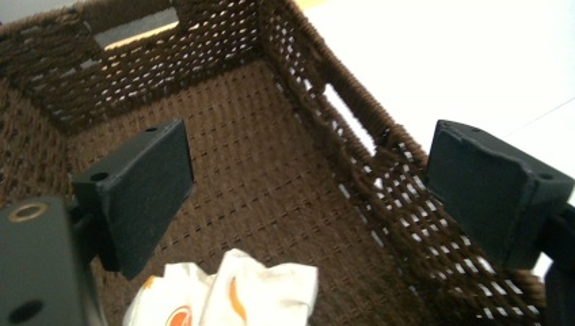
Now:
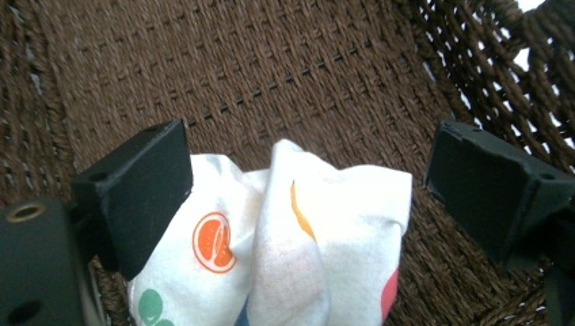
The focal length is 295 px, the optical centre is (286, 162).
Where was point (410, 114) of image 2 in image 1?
[330, 223]
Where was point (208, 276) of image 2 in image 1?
out of view
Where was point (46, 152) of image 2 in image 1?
hidden
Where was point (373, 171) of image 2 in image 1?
[291, 267]
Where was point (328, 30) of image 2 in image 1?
[270, 169]
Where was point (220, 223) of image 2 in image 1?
[187, 314]
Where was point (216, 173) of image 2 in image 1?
[186, 276]
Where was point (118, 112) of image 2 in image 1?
hidden
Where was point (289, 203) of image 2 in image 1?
[228, 293]
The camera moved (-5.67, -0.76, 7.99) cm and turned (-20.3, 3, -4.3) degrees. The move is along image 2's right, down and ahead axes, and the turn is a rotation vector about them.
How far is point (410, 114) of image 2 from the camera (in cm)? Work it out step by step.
In image 1: (330, 223)
Lens distortion: small
Corrected for the turn = (330, 223) rotated by (20.3, -3, 4.3) degrees = (313, 120)
Shift in x = 313 − 410 = -97 px
Pixels from centre = 313 − 286 = 27 px
Depth = (focal length × move right − pixels from centre × move ahead) / shift = (295 × (-5.67) − 27 × 7.99) / (-97) = (-1672.65 − 215.73) / (-97) = -1888.38 / (-97) = 19.5 cm
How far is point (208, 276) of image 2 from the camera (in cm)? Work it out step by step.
In image 1: out of view, so can't triangulate
Estimated depth ≈ 15.0 cm
